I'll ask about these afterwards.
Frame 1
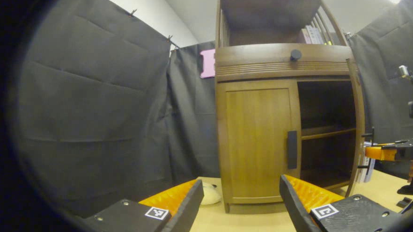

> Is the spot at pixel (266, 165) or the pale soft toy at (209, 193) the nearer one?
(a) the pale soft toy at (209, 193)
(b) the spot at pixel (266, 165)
b
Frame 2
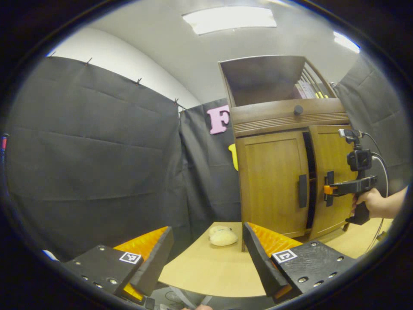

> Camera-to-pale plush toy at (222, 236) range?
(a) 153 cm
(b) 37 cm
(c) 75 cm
c
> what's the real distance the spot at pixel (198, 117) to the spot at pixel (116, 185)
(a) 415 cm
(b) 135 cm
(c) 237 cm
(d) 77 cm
b
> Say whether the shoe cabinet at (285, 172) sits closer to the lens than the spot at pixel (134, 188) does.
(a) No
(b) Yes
b
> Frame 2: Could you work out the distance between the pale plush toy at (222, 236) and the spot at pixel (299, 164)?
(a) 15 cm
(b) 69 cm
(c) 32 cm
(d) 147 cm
b
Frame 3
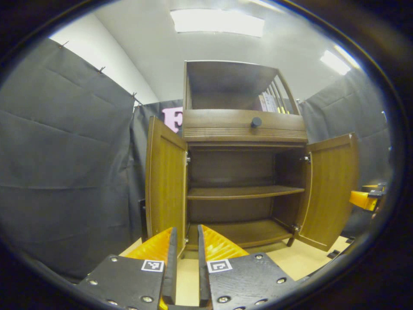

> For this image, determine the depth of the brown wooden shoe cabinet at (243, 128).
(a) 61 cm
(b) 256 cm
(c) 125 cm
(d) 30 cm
a
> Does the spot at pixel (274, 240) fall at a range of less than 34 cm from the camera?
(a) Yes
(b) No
b
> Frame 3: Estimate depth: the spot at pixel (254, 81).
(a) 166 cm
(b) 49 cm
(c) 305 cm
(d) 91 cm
d
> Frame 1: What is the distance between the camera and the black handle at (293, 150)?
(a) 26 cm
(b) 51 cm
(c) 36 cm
b
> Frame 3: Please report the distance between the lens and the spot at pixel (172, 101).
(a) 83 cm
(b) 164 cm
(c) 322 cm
b
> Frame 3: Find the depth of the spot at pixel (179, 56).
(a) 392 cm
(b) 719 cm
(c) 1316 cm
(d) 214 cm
d
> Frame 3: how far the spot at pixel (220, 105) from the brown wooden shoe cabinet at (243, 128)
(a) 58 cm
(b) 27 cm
a
